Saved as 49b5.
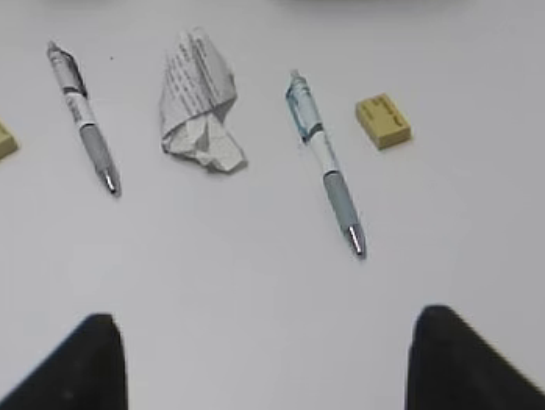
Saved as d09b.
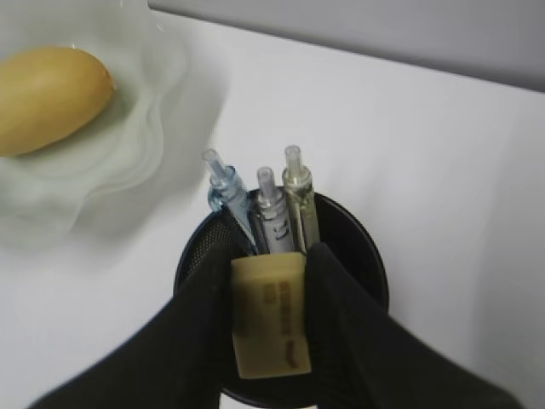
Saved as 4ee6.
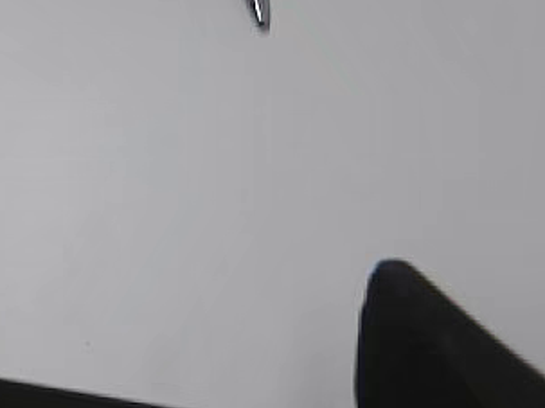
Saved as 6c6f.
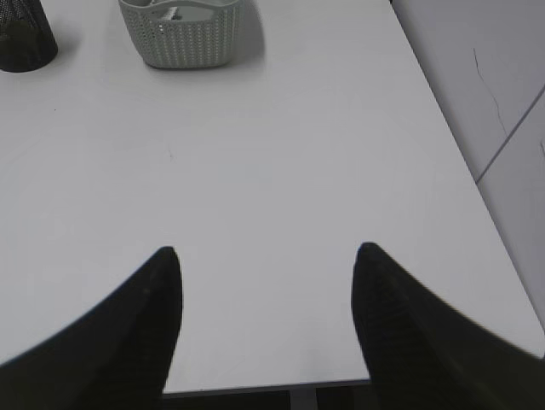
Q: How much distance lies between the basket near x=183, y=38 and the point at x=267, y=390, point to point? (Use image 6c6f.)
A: 38.0 centimeters
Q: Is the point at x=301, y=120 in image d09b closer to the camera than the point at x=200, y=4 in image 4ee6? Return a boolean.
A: true
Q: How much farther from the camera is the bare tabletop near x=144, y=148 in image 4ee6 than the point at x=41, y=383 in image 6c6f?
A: 27.6 centimeters
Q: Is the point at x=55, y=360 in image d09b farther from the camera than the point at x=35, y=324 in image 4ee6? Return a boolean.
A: false
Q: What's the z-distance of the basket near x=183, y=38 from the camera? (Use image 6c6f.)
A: 48.7 centimeters
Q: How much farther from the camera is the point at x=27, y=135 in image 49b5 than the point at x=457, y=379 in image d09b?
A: 41.4 centimeters
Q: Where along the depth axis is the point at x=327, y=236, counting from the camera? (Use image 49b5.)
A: 41.0 centimeters
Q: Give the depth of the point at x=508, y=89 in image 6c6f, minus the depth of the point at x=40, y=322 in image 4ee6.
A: 8.8 centimeters
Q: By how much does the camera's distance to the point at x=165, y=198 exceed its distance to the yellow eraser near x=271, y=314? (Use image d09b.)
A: 17.5 centimeters
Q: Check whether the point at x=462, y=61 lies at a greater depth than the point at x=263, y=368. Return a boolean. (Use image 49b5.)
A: true
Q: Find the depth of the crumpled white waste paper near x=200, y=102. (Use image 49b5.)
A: 44.5 centimeters
